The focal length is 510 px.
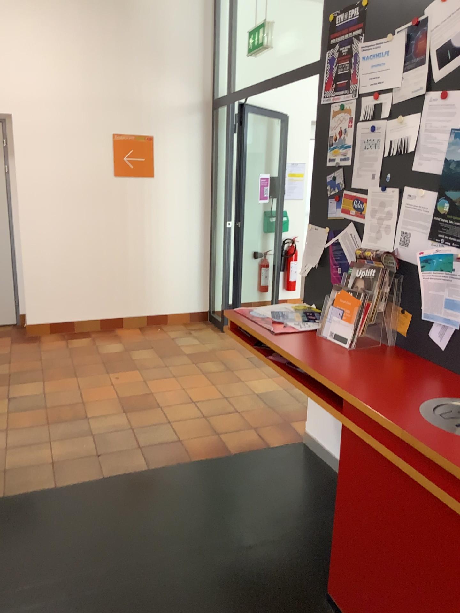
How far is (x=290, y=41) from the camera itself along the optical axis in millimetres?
3637

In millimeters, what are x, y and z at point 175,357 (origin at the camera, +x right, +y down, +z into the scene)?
(-487, 513, 4578)

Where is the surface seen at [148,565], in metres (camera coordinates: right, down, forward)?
(-0.34, 1.11, 2.12)

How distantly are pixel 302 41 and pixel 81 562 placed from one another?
3392mm

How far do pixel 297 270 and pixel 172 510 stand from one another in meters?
1.49

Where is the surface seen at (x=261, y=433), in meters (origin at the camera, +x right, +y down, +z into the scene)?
(0.21, 0.86, 3.26)

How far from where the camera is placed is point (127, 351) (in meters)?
4.65

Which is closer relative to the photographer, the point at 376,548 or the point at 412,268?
the point at 376,548

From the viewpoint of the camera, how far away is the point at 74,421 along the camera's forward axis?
332 centimetres

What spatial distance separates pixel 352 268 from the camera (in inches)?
91.8

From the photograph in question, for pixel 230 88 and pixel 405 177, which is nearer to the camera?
pixel 405 177

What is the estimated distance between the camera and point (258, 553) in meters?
2.20

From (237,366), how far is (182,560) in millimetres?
2326

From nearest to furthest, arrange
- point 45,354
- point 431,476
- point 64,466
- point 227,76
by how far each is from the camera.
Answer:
point 431,476 → point 64,466 → point 45,354 → point 227,76

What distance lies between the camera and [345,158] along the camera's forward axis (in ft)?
8.25

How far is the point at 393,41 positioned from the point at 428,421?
5.21 feet

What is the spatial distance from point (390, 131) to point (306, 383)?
1.13 m

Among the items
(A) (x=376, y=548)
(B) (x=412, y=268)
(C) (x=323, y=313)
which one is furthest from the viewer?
(C) (x=323, y=313)

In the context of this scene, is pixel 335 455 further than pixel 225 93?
No

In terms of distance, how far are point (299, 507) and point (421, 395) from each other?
1.13 m

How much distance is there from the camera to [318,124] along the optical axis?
2670mm

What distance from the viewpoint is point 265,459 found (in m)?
2.95

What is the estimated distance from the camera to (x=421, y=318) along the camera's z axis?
6.76ft
